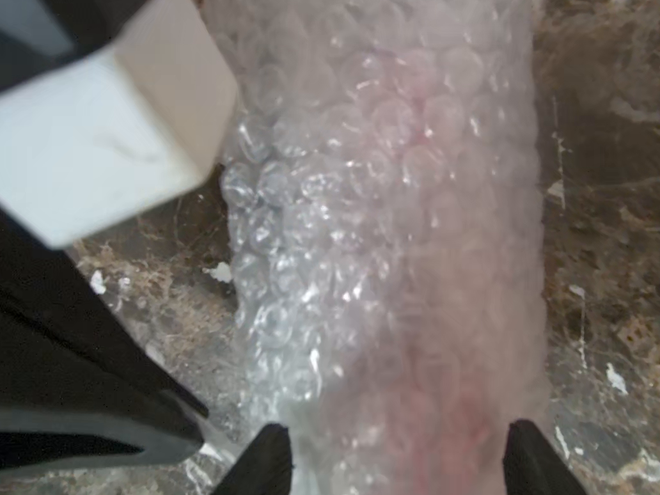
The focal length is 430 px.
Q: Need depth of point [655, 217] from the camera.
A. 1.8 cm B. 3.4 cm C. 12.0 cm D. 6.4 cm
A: C
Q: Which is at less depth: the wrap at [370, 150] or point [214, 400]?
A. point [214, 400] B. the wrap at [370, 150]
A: B
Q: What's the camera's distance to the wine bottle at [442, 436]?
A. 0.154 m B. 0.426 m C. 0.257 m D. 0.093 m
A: D
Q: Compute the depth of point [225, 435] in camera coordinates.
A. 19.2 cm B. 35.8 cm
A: A
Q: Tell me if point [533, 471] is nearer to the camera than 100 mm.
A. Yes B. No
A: A
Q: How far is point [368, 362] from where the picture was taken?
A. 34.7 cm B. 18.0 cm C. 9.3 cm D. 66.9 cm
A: C
